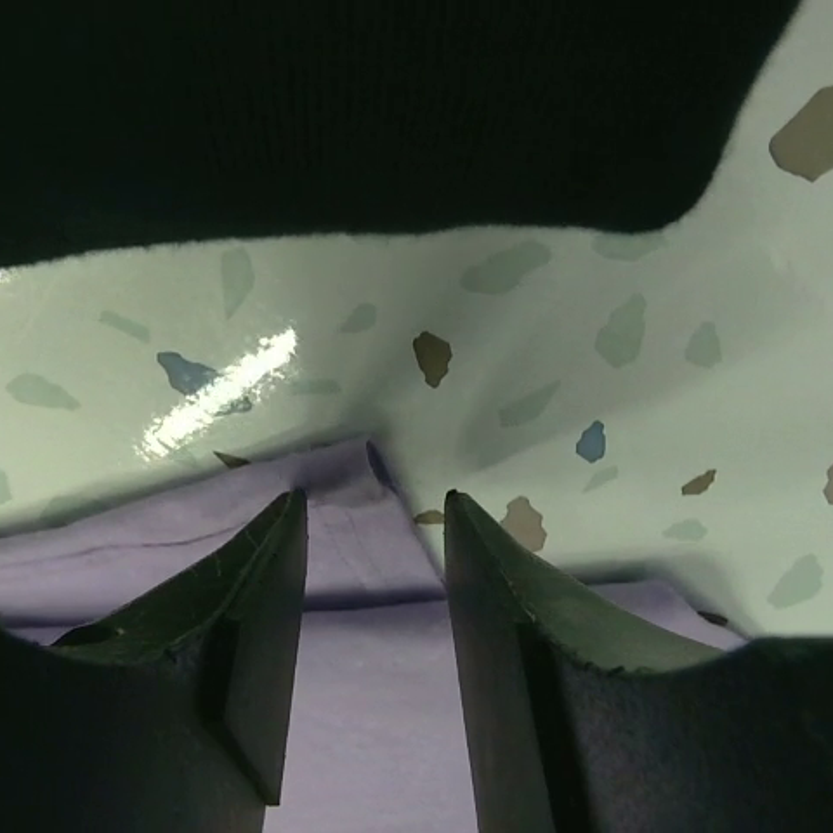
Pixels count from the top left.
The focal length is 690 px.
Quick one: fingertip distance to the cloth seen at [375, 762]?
About 138 mm
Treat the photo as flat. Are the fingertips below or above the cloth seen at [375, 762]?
Above
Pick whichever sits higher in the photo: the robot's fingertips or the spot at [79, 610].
The robot's fingertips
